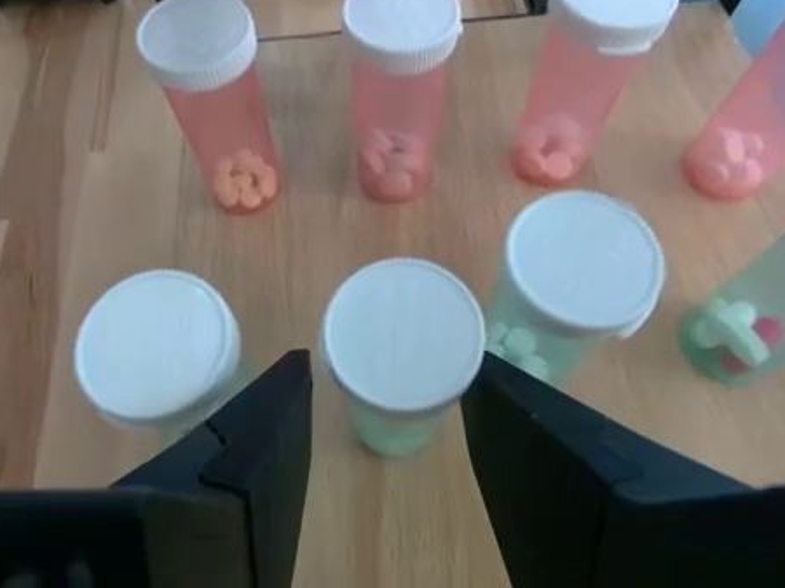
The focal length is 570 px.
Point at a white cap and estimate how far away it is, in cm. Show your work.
Position in the image: (402, 11)
Edges: (344, 22), (461, 22)
Size in pixels = 461 - 344 = 117 px
Actual size ~ 2.6 cm
Depth = focal length * actual size / size in pixels = 570 * 2.6 / 117 = 12.7 cm
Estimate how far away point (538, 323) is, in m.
0.10
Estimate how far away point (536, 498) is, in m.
0.07
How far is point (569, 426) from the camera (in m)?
0.07
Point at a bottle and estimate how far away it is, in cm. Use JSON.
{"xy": [196, 32], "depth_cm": 12.5}
